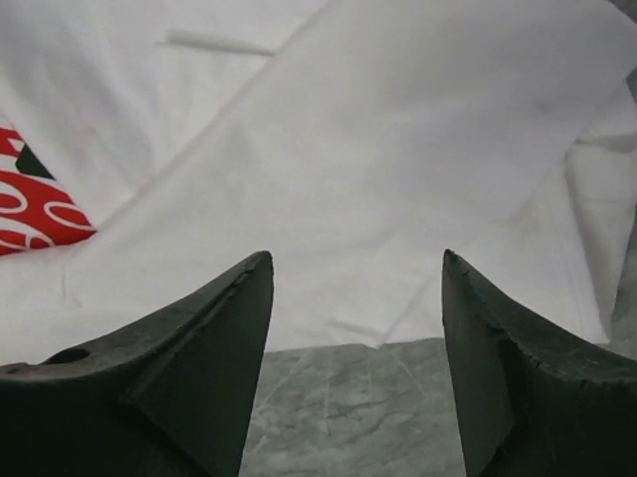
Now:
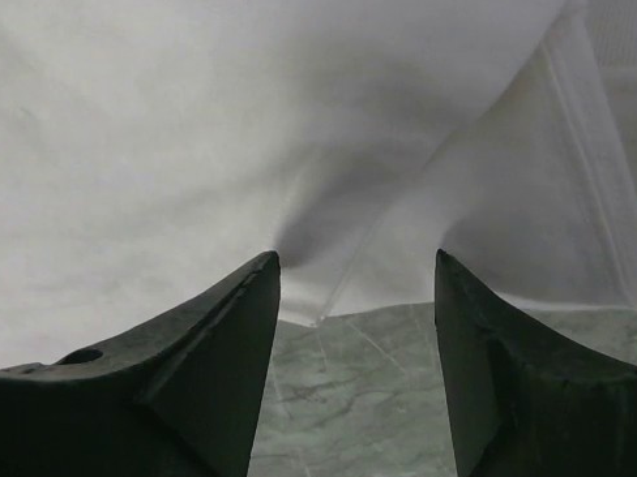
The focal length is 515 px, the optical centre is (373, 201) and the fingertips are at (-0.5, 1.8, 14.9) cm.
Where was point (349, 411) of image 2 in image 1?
[376, 429]
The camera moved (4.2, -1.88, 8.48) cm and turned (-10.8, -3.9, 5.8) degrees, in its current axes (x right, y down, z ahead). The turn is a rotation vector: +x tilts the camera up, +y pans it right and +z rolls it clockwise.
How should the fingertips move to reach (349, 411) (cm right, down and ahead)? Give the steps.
Match in image 1: (376, 429)
Lens distortion: small
Without the rotation = (376, 429) rotated by (10.8, 3.9, -5.8) degrees = (427, 318)
Disparity in y = 318 − 411 = -93 px
Pixels from centre = 318 − 201 = 117 px
Depth = (focal length × move down − pixels from centre × move ahead) / disparity = (515 × (-1.88) − 117 × 8.48) / (-93) = (-968.2 − 992.16) / (-93) = -1960.36 / (-93) = 21.1 cm
Right of the camera = (x − centre x) × depth / focal length = (349 − 373) × 21.1 / 515 = -1.0 cm
Down from the camera = (y − centre y) × depth / focal length = (411 − 201) × 21.1 / 515 = 8.6 cm
From the fingertips = (right, down, depth) − fingertips = (-1.0, 8.6, 21.1) − (-0.5, 1.8, 14.9) = (-0.5, 6.8, 6.2) cm
Would closing now pinch that exact spot? no
